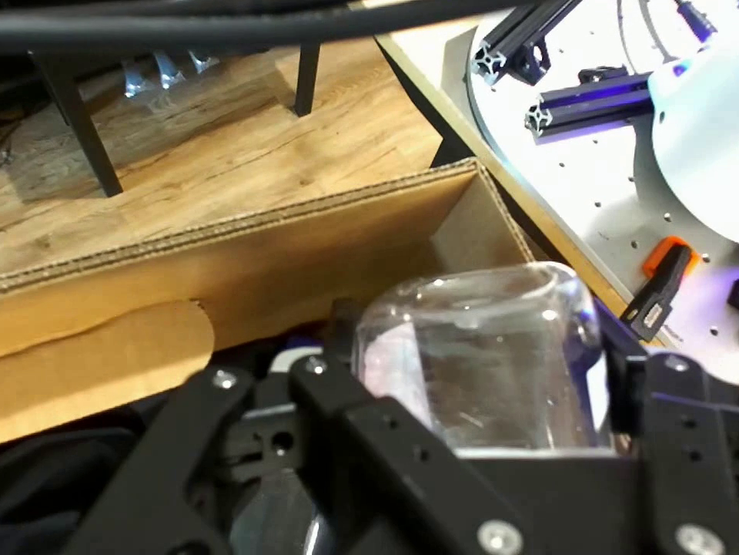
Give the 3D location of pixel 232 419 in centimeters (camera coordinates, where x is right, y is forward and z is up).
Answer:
(-2.6, 10.5, -2.7)

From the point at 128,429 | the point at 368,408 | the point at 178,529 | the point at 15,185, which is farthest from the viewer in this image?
the point at 15,185

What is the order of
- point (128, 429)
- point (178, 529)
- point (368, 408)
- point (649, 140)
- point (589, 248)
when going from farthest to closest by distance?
point (649, 140), point (589, 248), point (128, 429), point (368, 408), point (178, 529)

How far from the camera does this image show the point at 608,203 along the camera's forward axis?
42.5cm

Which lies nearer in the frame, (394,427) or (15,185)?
(394,427)

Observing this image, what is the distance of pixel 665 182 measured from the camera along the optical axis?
17.19 inches

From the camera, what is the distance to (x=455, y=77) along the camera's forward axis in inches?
18.00

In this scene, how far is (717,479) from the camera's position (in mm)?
83

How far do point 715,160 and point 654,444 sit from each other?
36.6 centimetres

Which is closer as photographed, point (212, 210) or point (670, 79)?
point (670, 79)

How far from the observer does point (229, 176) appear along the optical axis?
1.374 metres

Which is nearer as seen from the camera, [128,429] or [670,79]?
[128,429]

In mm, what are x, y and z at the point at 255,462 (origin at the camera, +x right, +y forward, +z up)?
(-23, 114, -37)

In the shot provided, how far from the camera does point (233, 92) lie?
4.749ft

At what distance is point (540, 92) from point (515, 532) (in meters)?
0.432

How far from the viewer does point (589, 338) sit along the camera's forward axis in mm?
146

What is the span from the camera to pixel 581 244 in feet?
1.345

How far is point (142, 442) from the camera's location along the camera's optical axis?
0.098m

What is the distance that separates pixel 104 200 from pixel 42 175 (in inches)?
6.10

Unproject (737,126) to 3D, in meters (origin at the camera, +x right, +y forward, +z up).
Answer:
(0.240, 0.372, 0.099)

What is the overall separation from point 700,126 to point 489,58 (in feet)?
0.520

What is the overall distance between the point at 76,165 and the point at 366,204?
135.8cm

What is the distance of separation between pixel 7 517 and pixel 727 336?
43.9cm
